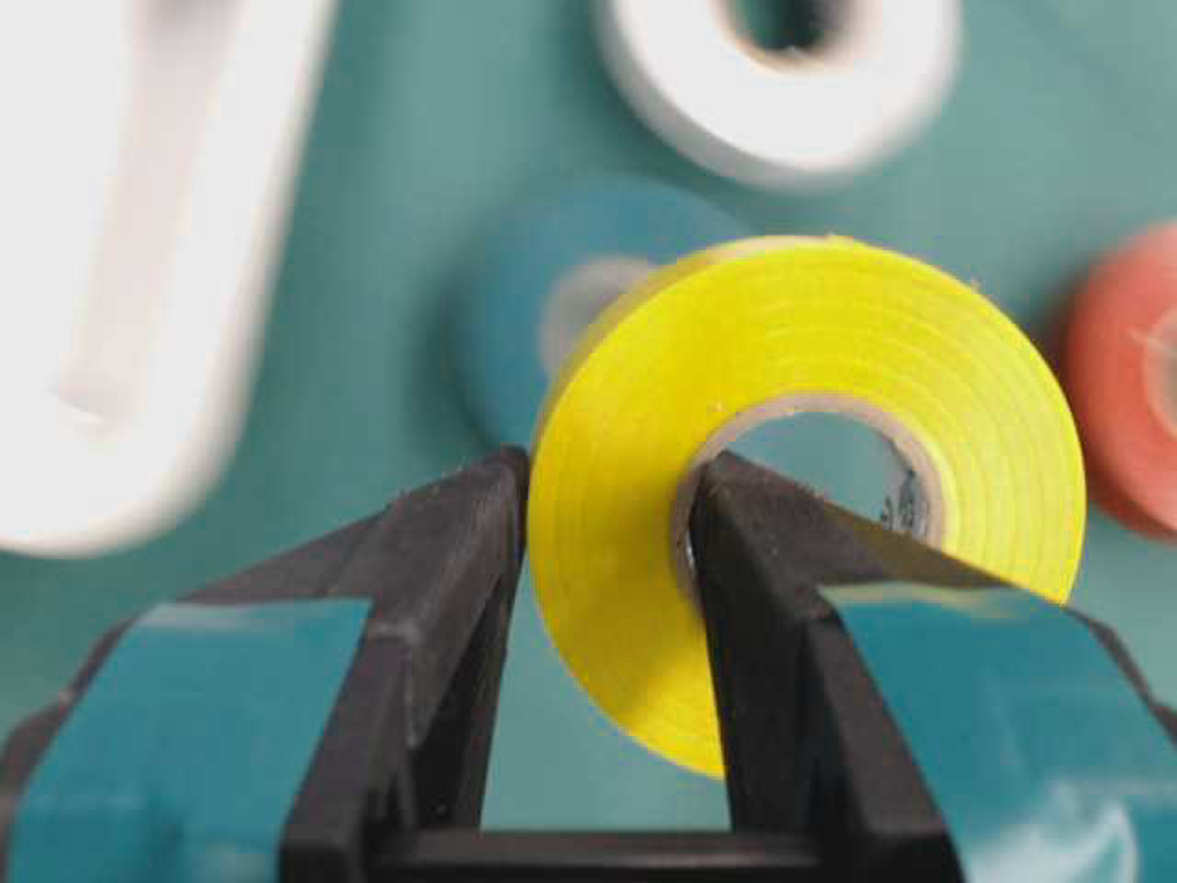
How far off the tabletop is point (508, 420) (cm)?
1.7 centimeters
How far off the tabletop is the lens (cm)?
25.3 centimeters
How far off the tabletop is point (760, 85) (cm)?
1.9 centimeters
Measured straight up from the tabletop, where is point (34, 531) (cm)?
3.5 centimeters
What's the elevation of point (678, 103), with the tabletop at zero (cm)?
1.8 centimeters
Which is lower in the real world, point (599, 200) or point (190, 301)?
point (599, 200)
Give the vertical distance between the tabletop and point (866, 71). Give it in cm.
2.0 centimeters
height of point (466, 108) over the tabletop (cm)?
0.0 centimeters
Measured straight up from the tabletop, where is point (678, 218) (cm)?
1.7 centimeters
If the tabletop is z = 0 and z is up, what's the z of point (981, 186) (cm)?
0.0 centimeters
